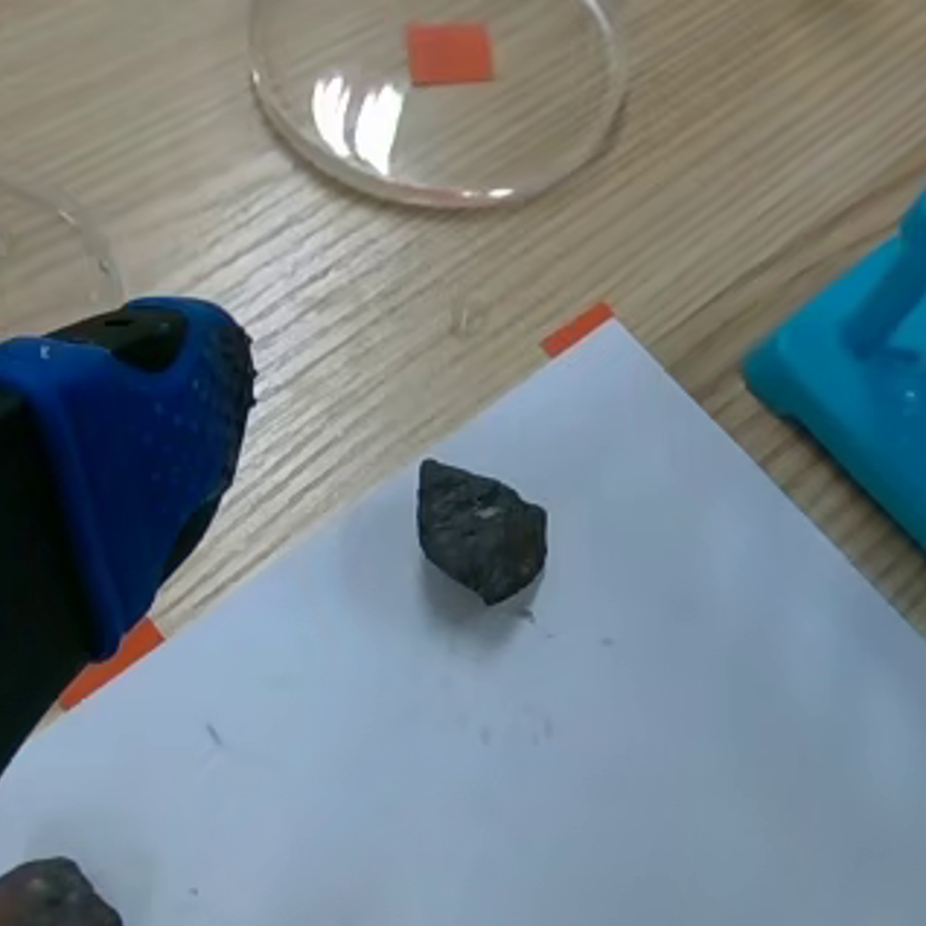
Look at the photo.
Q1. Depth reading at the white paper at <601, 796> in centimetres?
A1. about 20.7 centimetres

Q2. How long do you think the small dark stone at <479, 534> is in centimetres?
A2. about 2.7 centimetres

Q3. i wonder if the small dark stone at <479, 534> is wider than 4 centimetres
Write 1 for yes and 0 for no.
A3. 0

